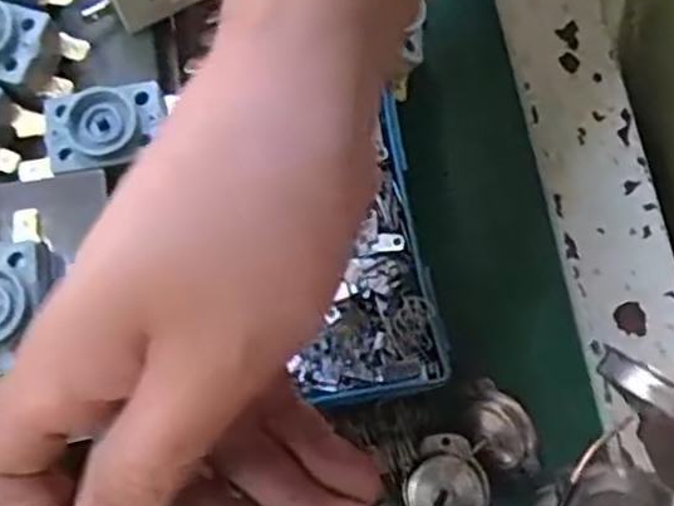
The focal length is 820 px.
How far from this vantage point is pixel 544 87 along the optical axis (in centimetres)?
31.3

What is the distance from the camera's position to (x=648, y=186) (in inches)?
11.86

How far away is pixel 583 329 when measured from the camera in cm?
28.9

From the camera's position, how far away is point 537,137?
30.8cm

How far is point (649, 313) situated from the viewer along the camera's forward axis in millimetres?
290

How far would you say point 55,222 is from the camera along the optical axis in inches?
9.79

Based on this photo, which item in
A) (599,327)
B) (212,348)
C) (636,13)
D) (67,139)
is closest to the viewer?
(212,348)

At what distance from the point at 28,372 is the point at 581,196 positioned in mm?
207

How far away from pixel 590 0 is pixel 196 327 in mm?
232

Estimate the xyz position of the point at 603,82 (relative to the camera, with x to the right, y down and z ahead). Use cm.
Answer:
(10.2, -6.5, 31.2)

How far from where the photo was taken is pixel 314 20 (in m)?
0.170

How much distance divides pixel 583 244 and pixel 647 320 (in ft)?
0.115

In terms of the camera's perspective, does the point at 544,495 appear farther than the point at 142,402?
Yes

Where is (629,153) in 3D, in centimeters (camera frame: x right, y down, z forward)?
(10.9, -3.7, 30.4)

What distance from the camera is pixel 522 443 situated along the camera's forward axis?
0.269m

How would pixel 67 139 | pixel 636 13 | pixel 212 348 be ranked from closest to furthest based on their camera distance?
pixel 212 348
pixel 67 139
pixel 636 13

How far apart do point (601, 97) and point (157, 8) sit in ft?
0.548

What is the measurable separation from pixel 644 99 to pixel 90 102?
0.216 metres

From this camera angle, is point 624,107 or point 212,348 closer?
point 212,348

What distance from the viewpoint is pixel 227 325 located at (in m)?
0.162

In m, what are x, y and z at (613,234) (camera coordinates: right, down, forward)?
(0.101, -0.007, 0.297)

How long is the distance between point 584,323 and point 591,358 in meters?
0.013

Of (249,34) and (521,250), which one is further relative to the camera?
(521,250)
